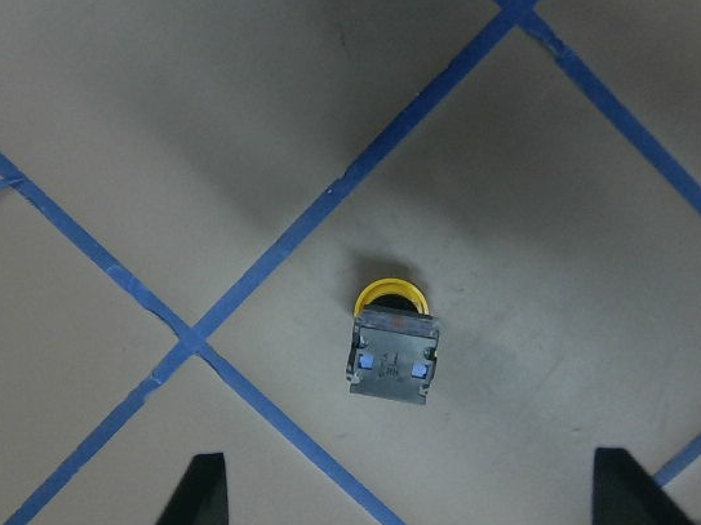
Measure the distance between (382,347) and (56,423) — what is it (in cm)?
20.4

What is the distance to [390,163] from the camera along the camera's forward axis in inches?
11.63

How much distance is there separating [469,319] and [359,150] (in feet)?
0.339

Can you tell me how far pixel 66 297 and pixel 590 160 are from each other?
0.277m

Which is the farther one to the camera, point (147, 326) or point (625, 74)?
point (147, 326)

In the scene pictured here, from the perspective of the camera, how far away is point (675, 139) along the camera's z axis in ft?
0.937

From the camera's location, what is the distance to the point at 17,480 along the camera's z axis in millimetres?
342

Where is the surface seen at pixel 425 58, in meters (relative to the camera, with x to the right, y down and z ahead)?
(0.036, -0.098, 0.284)

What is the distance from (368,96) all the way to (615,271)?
0.497 feet

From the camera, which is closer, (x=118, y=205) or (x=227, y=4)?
(x=227, y=4)

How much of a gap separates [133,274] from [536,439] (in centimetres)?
23.0

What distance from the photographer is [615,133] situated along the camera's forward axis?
0.939 ft

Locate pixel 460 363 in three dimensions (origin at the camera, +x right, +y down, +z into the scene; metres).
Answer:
(0.057, 0.053, 0.314)

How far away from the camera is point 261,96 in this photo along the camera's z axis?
0.292 m

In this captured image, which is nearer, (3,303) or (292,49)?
(292,49)

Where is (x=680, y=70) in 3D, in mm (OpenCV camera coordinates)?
(156, -91, 279)

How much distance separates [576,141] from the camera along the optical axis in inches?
11.34

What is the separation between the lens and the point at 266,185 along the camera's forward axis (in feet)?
0.987

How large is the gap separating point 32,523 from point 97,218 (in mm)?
184

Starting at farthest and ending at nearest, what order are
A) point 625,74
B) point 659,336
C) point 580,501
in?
point 580,501
point 659,336
point 625,74

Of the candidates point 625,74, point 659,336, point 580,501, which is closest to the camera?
point 625,74

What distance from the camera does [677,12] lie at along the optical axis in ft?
0.899

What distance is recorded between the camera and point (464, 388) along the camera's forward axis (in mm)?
317
